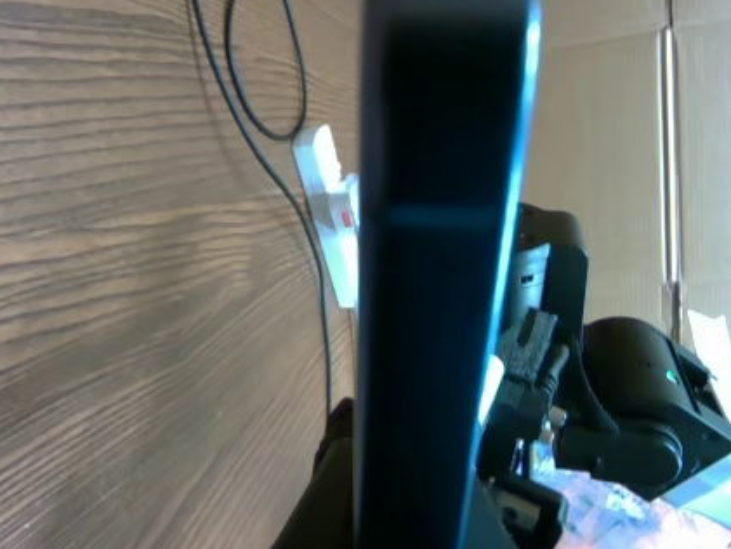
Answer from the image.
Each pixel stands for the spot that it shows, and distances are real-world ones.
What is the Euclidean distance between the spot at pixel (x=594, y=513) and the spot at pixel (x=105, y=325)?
104.2 centimeters
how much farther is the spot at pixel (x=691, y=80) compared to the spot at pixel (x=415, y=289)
77.0 centimeters
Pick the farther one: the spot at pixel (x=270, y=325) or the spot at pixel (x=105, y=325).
the spot at pixel (x=270, y=325)
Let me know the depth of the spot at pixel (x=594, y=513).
105.6 centimeters
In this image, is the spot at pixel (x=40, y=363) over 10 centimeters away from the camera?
yes
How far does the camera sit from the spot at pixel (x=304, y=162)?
55.3 centimeters
